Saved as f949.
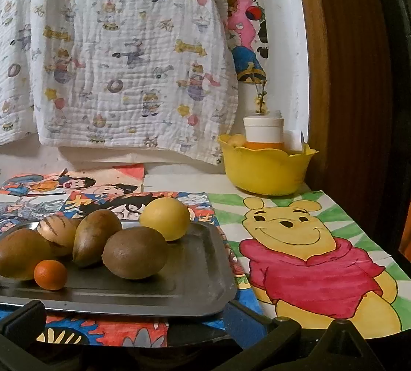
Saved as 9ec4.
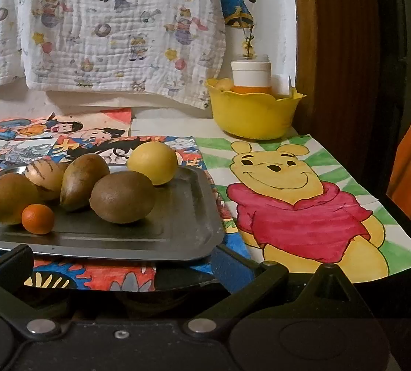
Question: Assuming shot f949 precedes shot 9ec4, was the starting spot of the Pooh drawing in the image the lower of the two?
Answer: yes

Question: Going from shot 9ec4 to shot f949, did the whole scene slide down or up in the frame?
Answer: down

